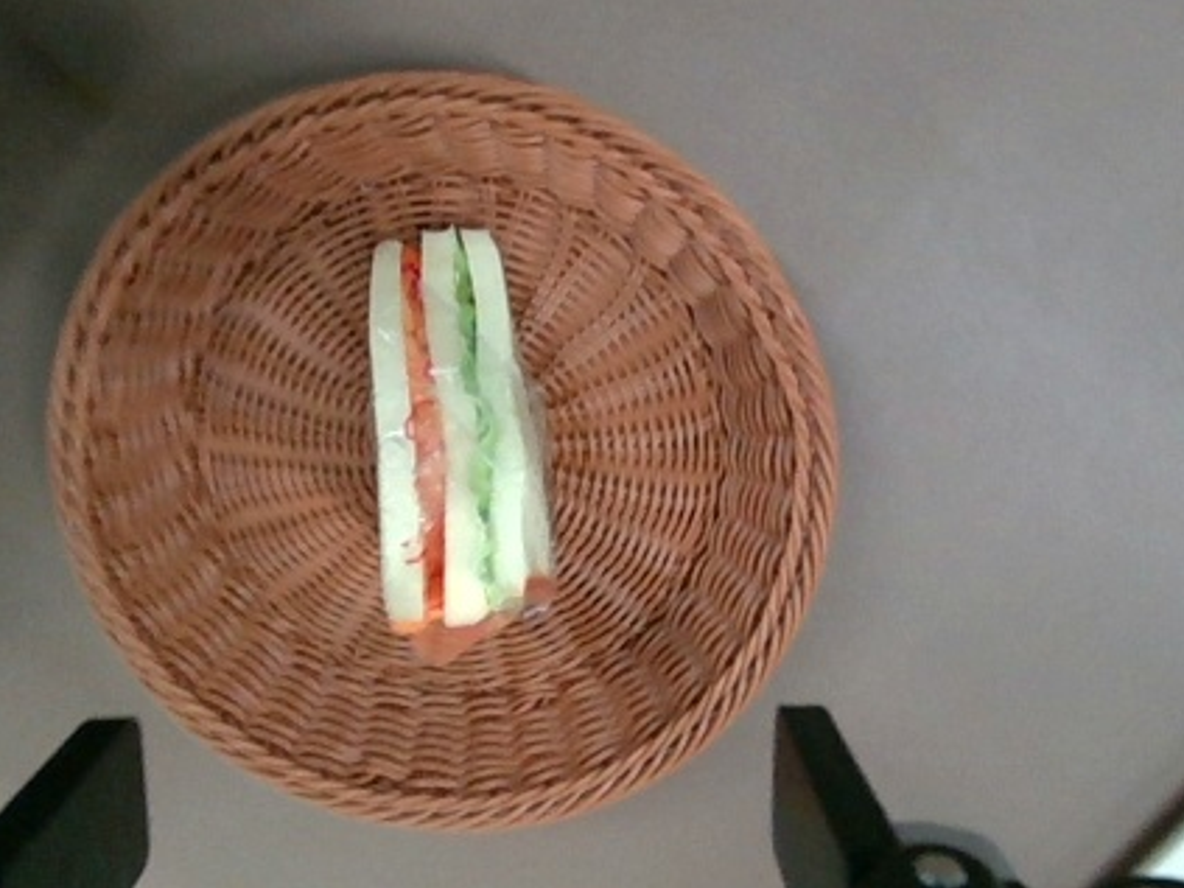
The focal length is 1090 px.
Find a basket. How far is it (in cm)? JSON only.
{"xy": [659, 603], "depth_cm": 46.0}
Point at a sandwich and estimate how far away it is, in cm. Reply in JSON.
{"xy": [454, 441], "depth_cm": 35.9}
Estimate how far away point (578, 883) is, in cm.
50.2
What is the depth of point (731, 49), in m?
0.420
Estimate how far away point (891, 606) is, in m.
0.468
